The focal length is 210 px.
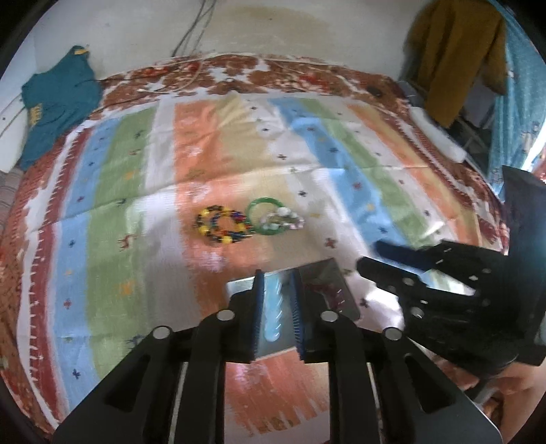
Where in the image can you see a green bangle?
(266, 217)

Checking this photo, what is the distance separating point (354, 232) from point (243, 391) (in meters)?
0.318

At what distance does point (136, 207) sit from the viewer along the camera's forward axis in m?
0.300

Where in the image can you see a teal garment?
(58, 106)

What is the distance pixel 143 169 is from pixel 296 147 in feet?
1.157

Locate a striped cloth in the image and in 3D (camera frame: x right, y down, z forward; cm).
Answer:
(137,171), at (-29.1, -11.3, 35.6)

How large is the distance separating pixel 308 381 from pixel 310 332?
212 mm

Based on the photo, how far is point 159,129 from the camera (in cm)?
43.8

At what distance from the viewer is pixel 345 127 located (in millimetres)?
612

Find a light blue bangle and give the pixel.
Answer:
(273, 307)

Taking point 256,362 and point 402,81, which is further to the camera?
point 402,81

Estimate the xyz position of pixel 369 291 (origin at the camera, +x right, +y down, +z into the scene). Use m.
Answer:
(0.145, 0.103, 0.293)

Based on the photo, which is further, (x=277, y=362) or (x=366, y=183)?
(x=366, y=183)

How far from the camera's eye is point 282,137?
496 mm

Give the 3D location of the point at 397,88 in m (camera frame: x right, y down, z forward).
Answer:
(0.717, -0.808, 0.895)

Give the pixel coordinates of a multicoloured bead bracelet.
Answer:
[222, 225]

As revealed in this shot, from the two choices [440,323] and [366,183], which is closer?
[440,323]

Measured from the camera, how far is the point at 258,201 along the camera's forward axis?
0.375 meters

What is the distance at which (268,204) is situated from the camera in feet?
1.238

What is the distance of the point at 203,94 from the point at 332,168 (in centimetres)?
50.2

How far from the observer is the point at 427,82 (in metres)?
0.780

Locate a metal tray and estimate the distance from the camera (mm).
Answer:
[324, 273], 266 mm

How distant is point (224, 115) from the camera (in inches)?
20.21
